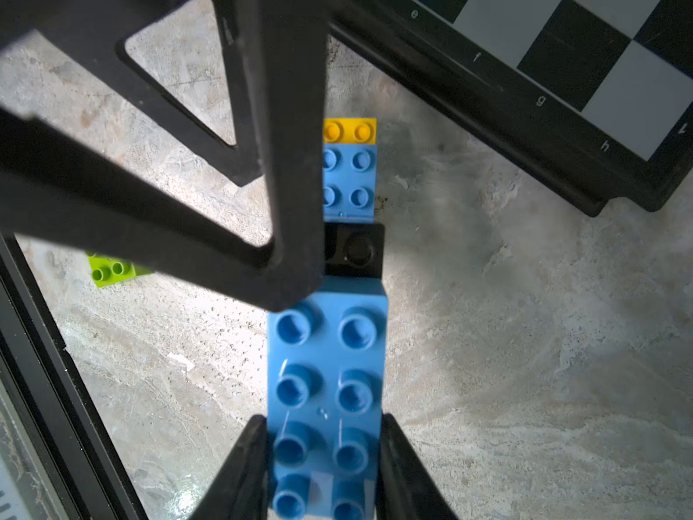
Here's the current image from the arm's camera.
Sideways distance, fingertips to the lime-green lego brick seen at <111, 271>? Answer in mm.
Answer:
Left: 148 millimeters
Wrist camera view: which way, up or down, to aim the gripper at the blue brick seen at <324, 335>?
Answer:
Up
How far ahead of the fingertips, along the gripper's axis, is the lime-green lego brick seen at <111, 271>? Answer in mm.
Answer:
122 millimeters
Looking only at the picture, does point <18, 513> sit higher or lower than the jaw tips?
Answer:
Lower
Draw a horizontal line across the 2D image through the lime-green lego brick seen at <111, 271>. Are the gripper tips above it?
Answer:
No
